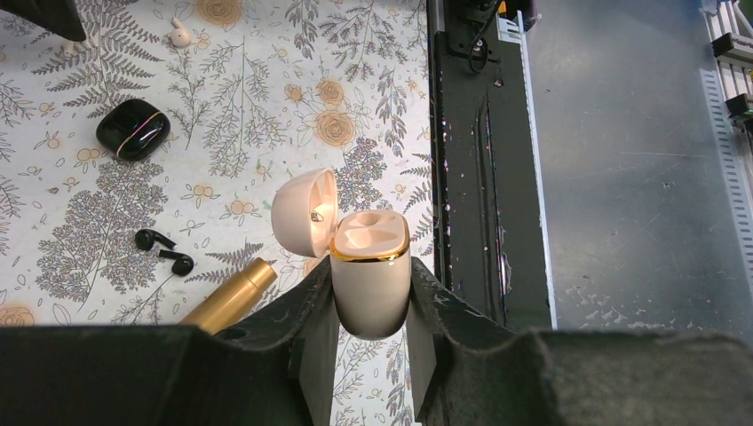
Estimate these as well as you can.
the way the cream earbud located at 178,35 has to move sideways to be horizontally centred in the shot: right.
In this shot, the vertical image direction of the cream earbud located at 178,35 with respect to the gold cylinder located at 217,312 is up.
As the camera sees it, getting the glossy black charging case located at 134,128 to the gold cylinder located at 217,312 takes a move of 8 centimetres to the right, 15 centimetres down and 2 centimetres back.
